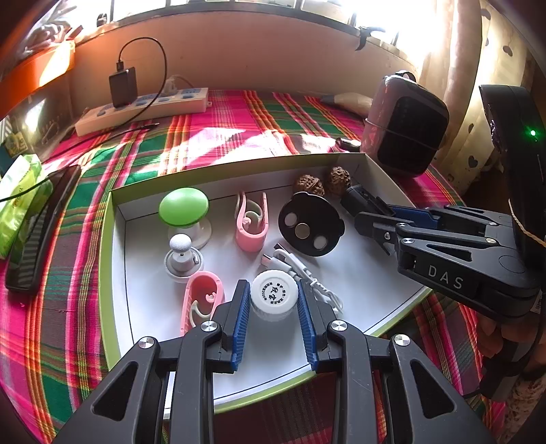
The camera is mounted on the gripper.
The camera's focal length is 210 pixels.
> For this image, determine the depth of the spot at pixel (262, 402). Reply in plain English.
Roughly 9.1 cm.
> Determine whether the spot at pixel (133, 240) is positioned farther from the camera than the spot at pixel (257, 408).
yep
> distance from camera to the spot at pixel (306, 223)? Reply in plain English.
The depth is 14.5 cm.
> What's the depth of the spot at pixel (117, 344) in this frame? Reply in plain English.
Estimated at 7.5 cm.
